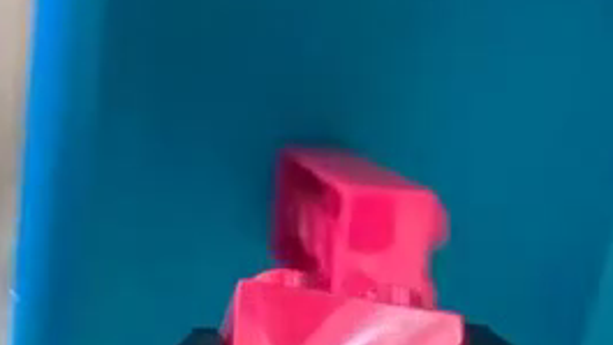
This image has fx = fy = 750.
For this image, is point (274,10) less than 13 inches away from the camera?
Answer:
Yes
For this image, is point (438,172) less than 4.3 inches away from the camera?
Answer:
No
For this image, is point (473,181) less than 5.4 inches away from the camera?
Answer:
No
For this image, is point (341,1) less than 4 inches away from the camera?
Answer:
No
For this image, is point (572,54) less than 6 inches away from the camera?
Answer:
No
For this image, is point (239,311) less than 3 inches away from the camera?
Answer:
No
